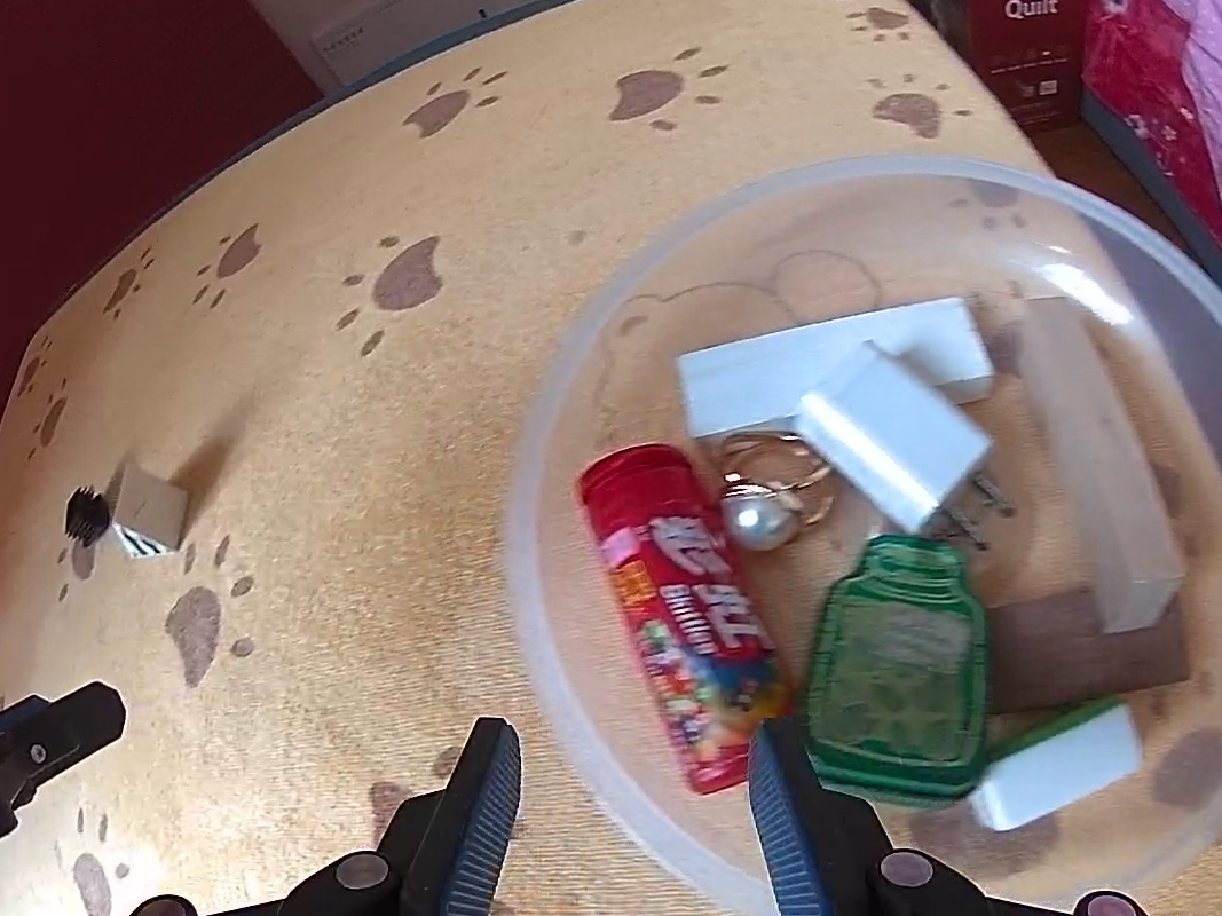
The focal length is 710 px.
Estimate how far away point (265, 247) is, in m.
0.34
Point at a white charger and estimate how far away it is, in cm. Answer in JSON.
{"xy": [899, 435], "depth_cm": 16.1}
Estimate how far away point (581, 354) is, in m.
0.20
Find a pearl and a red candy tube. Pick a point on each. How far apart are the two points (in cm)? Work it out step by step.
Pearl: at (756, 510), depth ≈ 18.3 cm
Red candy tube: at (682, 607), depth ≈ 16.9 cm
Difference in the image plane ≈ 3.2 cm
Depth difference = 18.3 - 16.9 = 1.4 cm
Distance = sqrt(difference in the image plane^2 + depth difference^2) = sqrt(3.2^2 + 1.4^2) = 3.5 cm
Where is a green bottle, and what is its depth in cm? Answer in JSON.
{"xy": [899, 664], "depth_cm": 14.8}
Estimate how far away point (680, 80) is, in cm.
28.6
